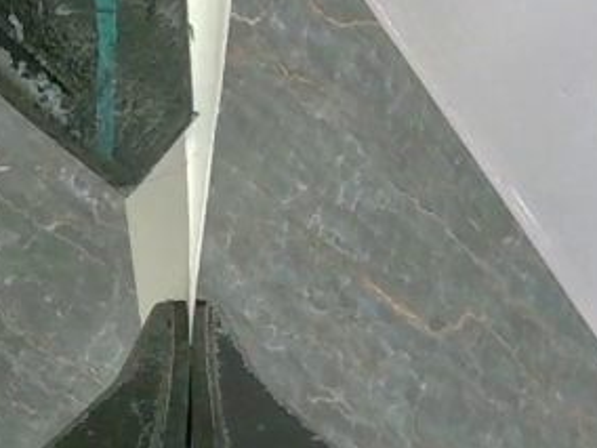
Find the depth of the spot at (x=70, y=211). Roughly is fine.
Approximately 530 millimeters.
From the camera, how far is the spot at (x=568, y=45)? Roughly is fine.
656 millimeters from the camera.
The spot at (x=511, y=190) is how far from the spot at (x=34, y=299)? Roughly is fine.
They're about 419 millimeters apart.
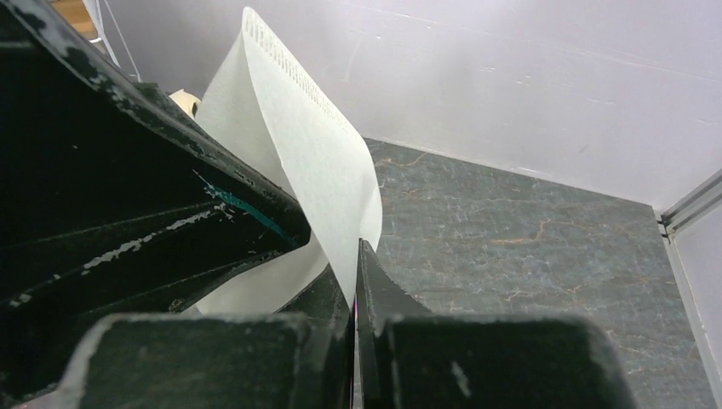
Find the depth of the spot at (x=68, y=134). Roughly is fine.
Approximately 62 millimeters.
From the camera, how far is the spot at (x=249, y=169)? Roughly is fine.
94 millimeters from the camera.
The spot at (x=684, y=314) is how far from the spot at (x=662, y=361)? Roughly is fine.
They're about 97 millimeters apart.
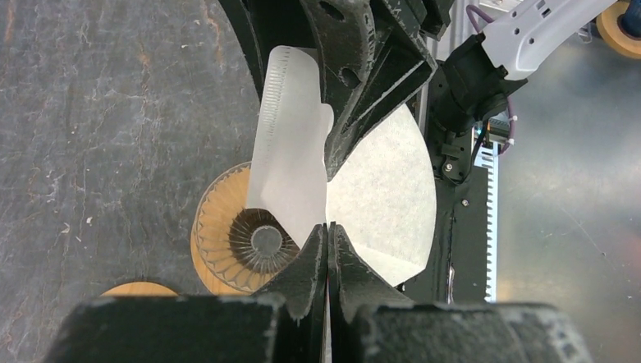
Find the depth of the spot at (x=25, y=228). Roughly is fine.
Approximately 407 millimeters.
From the camera, how far is the spot at (x=552, y=26)? Roughly is fine.
332 millimeters from the camera.
The spot at (x=25, y=228) is how far from the spot at (x=428, y=219)? Roughly is fine.
They're about 450 millimeters apart.
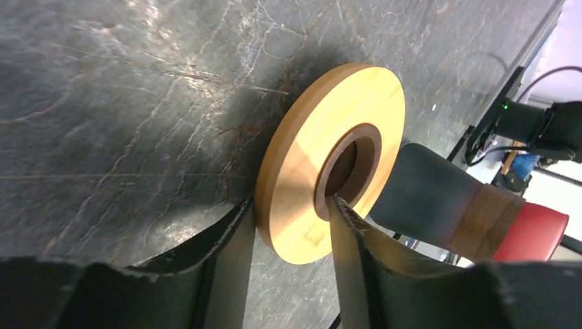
Find the depth of the spot at (x=275, y=134). Roughly is fine.
Approximately 127 millimeters.
From the camera, how far is the spot at (x=187, y=129)? Roughly is fine.
114 millimeters from the camera.
The spot at (x=559, y=290) is how far from the spot at (x=419, y=237)? Roughly is fine.
They're about 254 millimeters apart.
